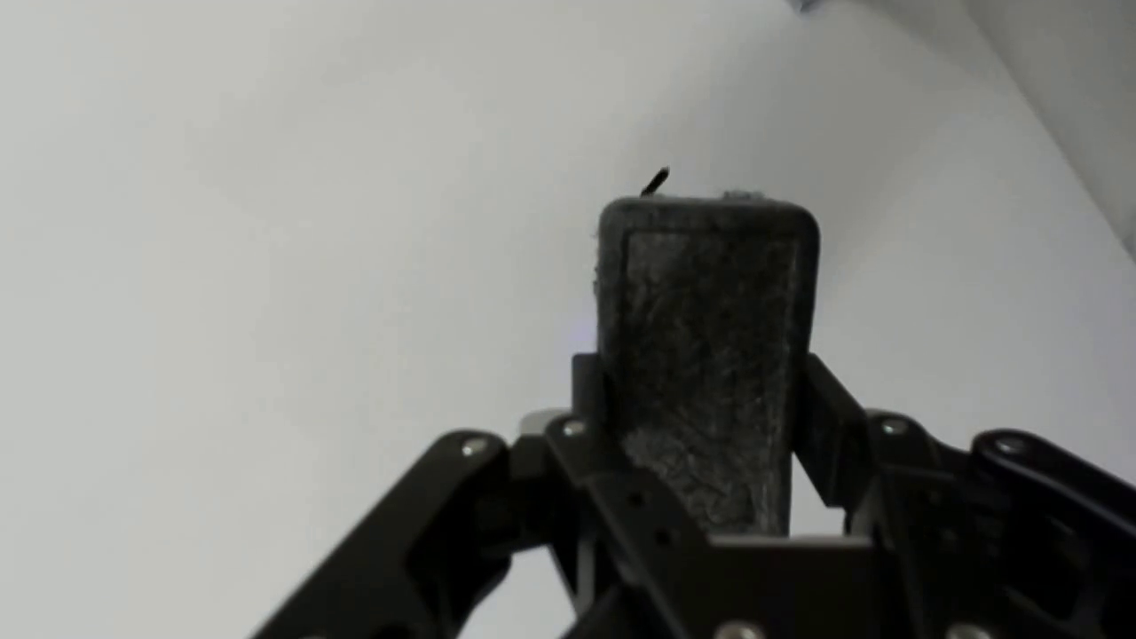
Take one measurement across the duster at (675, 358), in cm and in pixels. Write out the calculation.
True span ≈ 4.6 cm
Opposite edges: (598, 351), (797, 370)
Span in pixels = √((797 − 598)² + (370 − 351)²) = 200 px
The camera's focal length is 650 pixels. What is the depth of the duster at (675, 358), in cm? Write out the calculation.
Distance from the camera = focal length × true span ÷ span in pixels = 650 × 4.6 ÷ 200 = 14.9 cm
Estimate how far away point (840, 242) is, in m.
0.352
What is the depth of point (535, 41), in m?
0.324
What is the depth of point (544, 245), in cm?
31.7
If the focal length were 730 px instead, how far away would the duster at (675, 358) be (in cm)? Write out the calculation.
Distance from the camera = focal length × true span ÷ span in pixels = 730 × 4.6 ÷ 200 = 16.8 cm
